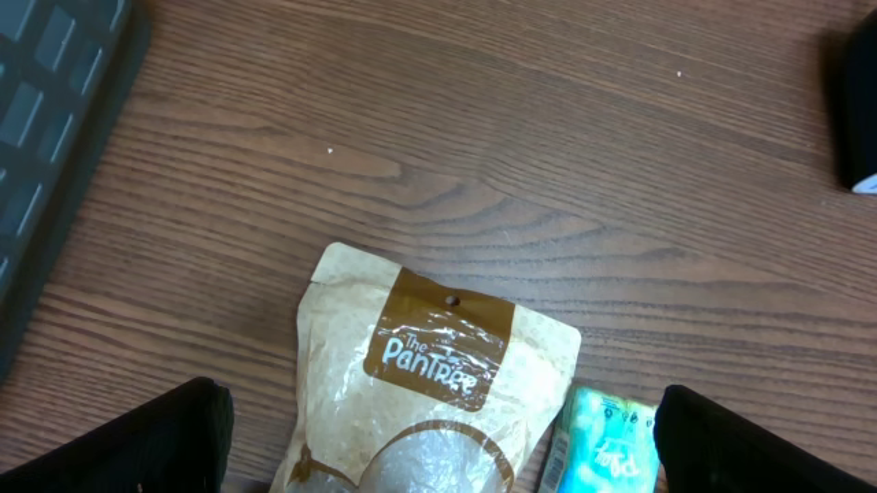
Relative to the gripper, where exactly is the small teal packet seen at (604, 460): left/right, above/below, ahead/behind?
a) left: 8.6 centimeters, then down: 12.8 centimeters, then forward: 8.7 centimeters b) right: 8.6 centimeters, then down: 12.8 centimeters, then forward: 8.7 centimeters c) right: 8.6 centimeters, then up: 12.8 centimeters, then forward: 8.7 centimeters d) left: 8.6 centimeters, then up: 12.8 centimeters, then forward: 8.7 centimeters
Answer: b)
How far is the brown Pantree pouch seen at (436, 367) from the end of the gripper fingers?
a) 13.7 centimeters b) 25.1 centimeters
Answer: a)
